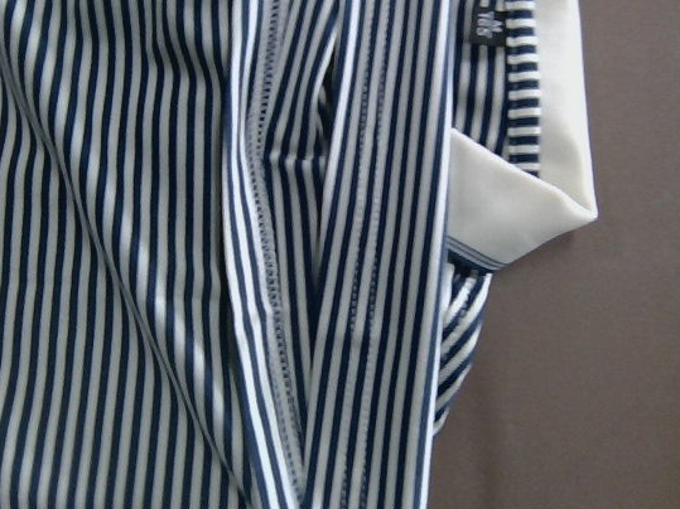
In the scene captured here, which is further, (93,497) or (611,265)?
(611,265)

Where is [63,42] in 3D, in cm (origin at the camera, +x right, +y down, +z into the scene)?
(-10.1, -7.8, 20.9)

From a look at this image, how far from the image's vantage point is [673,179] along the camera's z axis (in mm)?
222

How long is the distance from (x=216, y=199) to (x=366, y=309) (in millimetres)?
66

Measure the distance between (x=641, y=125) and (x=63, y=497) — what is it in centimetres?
24.6

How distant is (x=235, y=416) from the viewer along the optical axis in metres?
0.19

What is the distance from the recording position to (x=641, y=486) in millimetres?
213

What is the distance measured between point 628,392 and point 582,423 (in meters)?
0.02

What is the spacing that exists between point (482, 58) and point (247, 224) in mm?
106

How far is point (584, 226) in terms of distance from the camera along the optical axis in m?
0.22

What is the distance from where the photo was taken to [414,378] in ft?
0.64

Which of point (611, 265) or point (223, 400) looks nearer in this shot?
point (223, 400)

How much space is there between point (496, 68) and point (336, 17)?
0.202ft

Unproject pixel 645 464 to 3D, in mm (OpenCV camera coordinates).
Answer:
(110, 76, 213)

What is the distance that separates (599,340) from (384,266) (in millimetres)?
86

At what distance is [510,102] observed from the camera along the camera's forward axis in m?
0.21

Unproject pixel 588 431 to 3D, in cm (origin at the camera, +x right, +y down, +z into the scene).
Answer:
(8.9, 6.4, 21.3)

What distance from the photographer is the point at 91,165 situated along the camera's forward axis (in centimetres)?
20.2

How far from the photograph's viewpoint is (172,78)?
21.2 cm

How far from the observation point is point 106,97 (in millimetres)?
209
